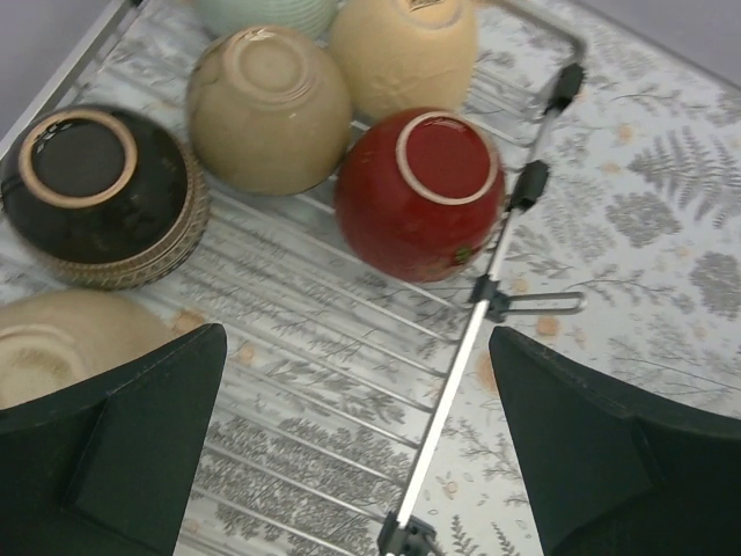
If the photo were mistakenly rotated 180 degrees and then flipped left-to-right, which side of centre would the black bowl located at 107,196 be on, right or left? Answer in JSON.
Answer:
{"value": "left"}
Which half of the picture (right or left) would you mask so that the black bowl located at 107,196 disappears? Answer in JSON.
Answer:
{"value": "left"}
